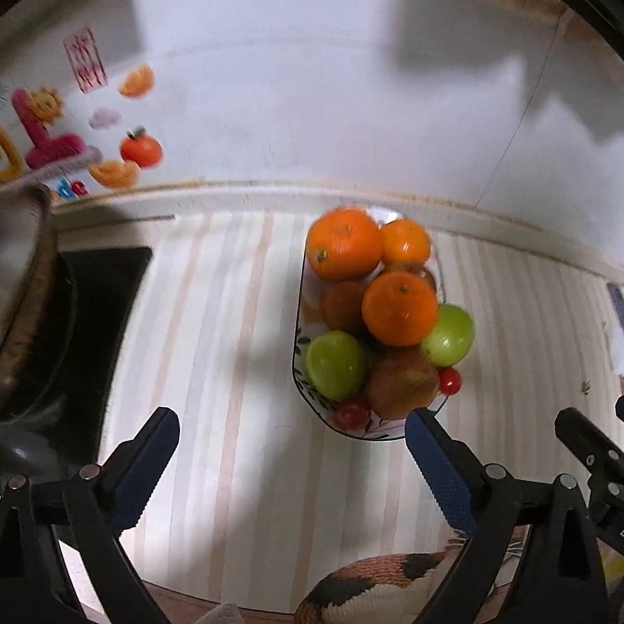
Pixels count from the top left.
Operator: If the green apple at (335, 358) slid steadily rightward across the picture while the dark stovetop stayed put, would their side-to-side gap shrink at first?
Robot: no
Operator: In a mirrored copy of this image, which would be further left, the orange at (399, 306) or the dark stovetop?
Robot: the orange
